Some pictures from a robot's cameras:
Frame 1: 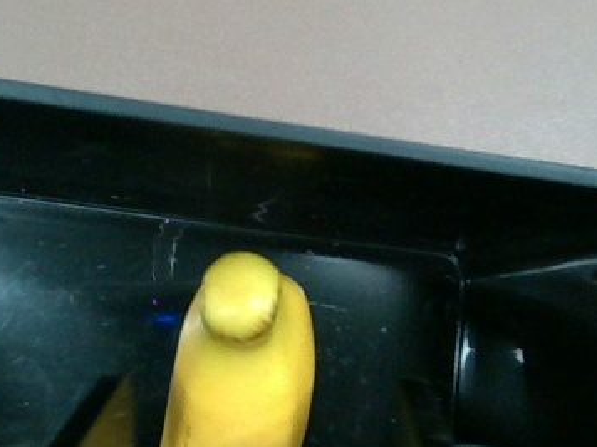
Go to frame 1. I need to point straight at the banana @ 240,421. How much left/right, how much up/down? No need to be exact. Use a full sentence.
The sideways and vertical offset from the gripper's axis to the banana @ 240,421 is 0 cm left and 1 cm up.
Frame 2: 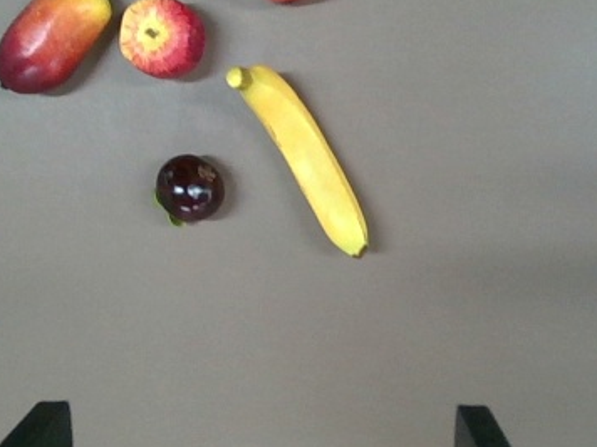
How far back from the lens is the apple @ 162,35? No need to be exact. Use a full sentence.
The apple @ 162,35 lies at roughly 53 cm from the camera.
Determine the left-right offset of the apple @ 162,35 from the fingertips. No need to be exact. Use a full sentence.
The left-right offset of the apple @ 162,35 with respect to the end effector is 11 cm left.
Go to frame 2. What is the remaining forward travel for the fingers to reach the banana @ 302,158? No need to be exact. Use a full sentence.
For the fingertips to be even with the banana @ 302,158, the arm must advance 39 cm.
